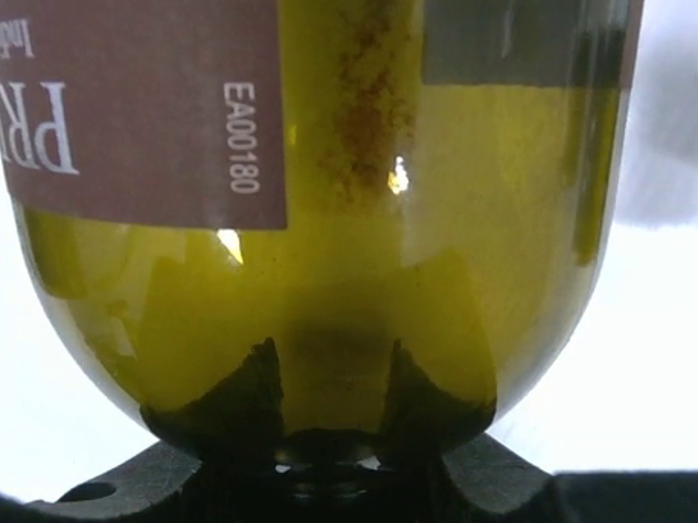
Out of the surface at (x=256, y=490) and the surface at (x=58, y=142), the one further from the camera is the surface at (x=256, y=490).
As the crow flies, the surface at (x=299, y=465) to the surface at (x=256, y=490) is 1.8 centimeters.
Of the surface at (x=512, y=424) and the surface at (x=299, y=465), the more distant from the viewpoint is the surface at (x=512, y=424).
The surface at (x=427, y=316) sits 6.7 centimeters from the camera.
